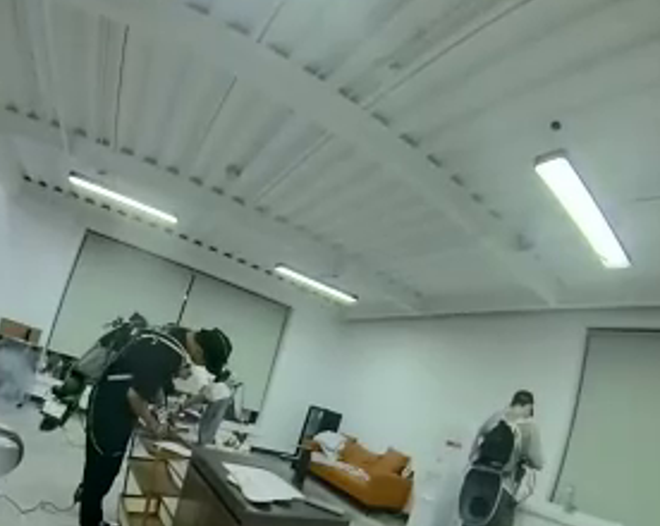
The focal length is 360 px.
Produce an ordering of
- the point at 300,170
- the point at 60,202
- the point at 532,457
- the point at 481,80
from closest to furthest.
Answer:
1. the point at 481,80
2. the point at 532,457
3. the point at 300,170
4. the point at 60,202

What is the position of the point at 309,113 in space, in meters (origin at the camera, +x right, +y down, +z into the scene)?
(-0.101, -0.834, 2.042)

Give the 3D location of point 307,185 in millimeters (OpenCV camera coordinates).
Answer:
(-187, -669, 3179)

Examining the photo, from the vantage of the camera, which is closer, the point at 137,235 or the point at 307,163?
the point at 307,163

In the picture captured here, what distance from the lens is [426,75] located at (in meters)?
1.88

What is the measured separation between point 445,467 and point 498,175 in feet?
9.03

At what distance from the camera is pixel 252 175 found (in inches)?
127.16

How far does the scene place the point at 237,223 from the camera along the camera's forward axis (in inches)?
148.22

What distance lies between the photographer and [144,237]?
5.00 m

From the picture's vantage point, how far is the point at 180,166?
3.31 metres

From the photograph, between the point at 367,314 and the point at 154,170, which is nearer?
the point at 154,170

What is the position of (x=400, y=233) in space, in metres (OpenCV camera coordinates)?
(0.663, -0.292, 3.498)

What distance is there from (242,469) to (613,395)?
10.572ft

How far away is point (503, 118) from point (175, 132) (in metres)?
2.33

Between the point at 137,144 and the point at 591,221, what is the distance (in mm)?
3460

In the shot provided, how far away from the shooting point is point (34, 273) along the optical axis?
4159mm

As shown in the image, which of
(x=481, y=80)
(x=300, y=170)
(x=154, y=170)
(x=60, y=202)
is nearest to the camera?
(x=481, y=80)

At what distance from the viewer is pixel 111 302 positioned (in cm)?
464.0

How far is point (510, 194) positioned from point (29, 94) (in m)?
3.86

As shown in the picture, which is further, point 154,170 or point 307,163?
point 154,170

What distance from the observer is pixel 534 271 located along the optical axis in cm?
306.3

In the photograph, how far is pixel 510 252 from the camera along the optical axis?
287.6cm

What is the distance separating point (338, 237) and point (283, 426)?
3226mm
